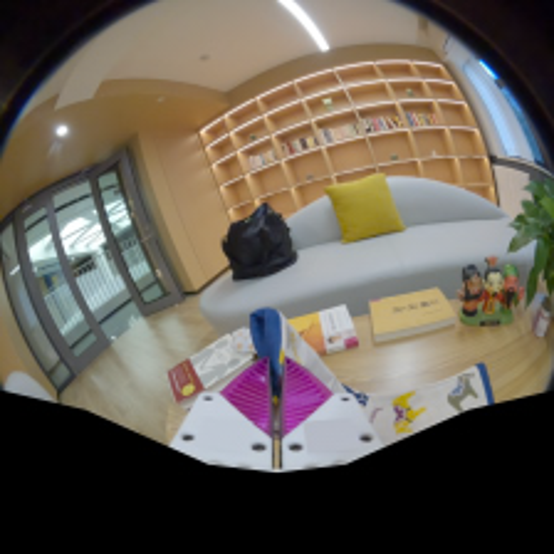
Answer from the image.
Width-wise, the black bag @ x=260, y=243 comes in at 32.7 centimeters.
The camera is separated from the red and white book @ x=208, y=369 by 46.2 centimeters.
